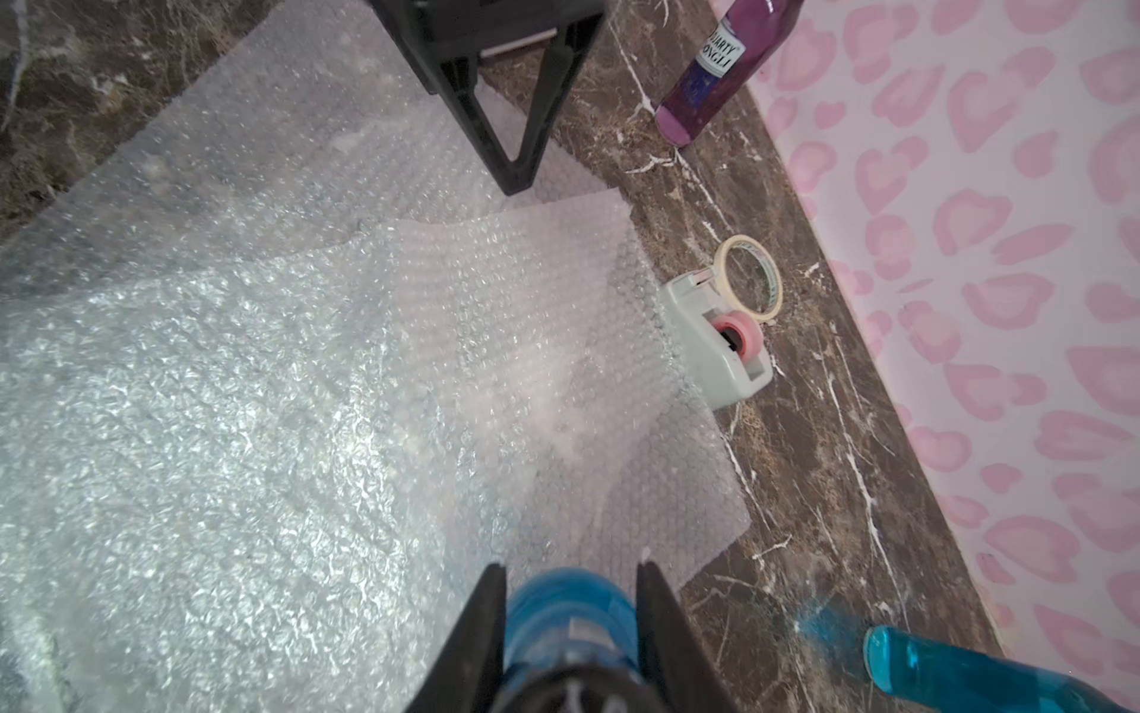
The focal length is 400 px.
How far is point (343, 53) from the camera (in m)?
0.304
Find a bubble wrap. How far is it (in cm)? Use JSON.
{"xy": [287, 437], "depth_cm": 23.1}
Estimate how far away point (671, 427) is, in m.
0.345
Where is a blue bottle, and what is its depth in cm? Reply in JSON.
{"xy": [952, 679], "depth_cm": 32.1}
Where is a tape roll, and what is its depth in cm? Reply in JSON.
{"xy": [738, 241], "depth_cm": 43.7}
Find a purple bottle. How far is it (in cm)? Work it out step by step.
Pixel: (726, 50)
Opposite edges: (704, 43), (746, 79)
Span in pixels = sqrt((746 - 704)^2 + (79 - 43)^2) = 55 px
Real span ≈ 4.9 cm
Depth = focal length * real span / span in pixels = 400 * 4.9 / 55 = 35.6 cm
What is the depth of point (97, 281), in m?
0.213
